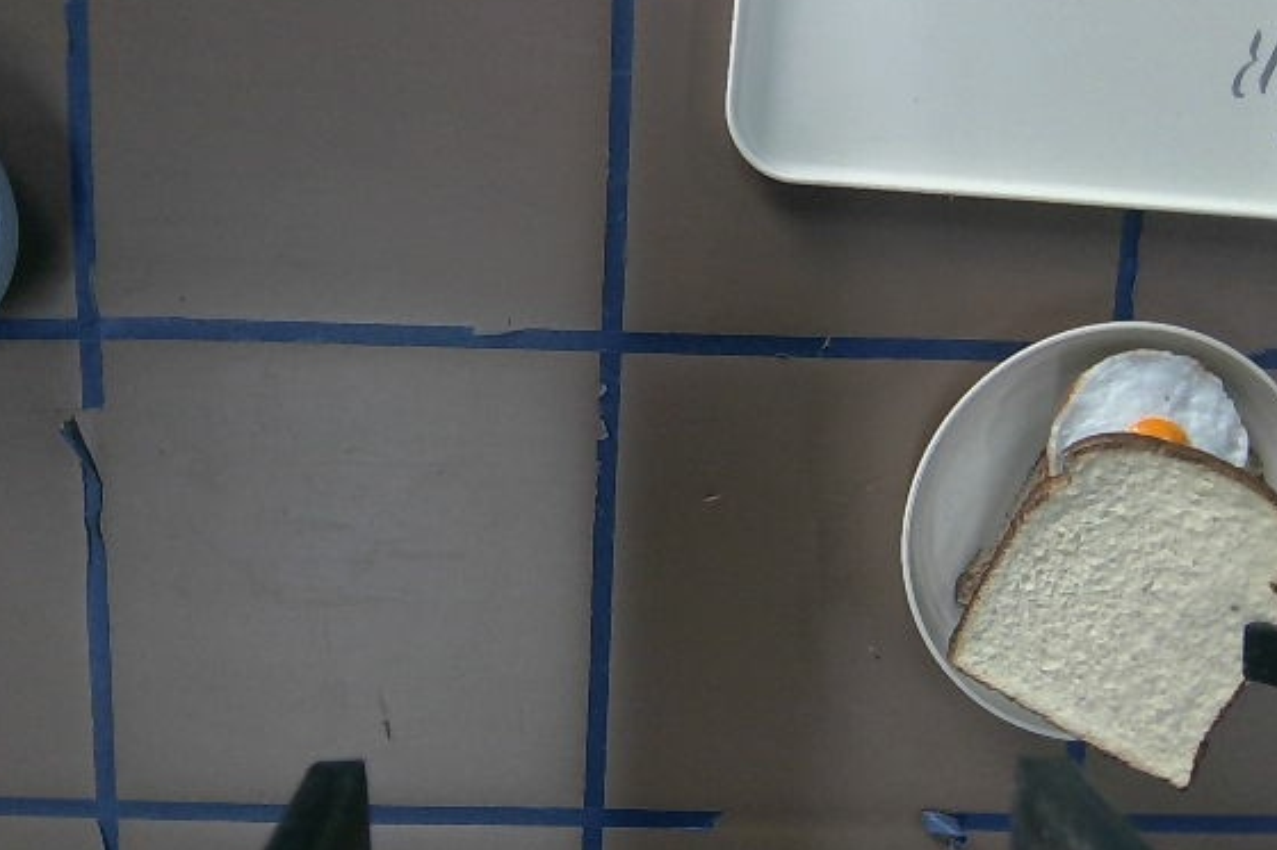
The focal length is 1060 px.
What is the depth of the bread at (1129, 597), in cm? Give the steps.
True size ≈ 13.8 cm
Edge pixels: (1057, 726), (1210, 456)
Apparent size = √((1210 − 1057)² + (726 − 456)²) = 310 px
Distance = focal length × true size / apparent size = 1060 × 13.8 / 310 = 47.2 cm
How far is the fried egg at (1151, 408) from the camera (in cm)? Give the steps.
True size ≈ 8.1 cm
Edge pixels: (1059, 412), (1235, 406)
Apparent size = √((1235 − 1059)² + (412 − 406)²) = 176 px
Distance = focal length × true size / apparent size = 1060 × 8.1 / 176 = 48.8 cm
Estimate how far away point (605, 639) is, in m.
0.51
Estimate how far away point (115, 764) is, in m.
0.52
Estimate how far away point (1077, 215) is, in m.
0.49
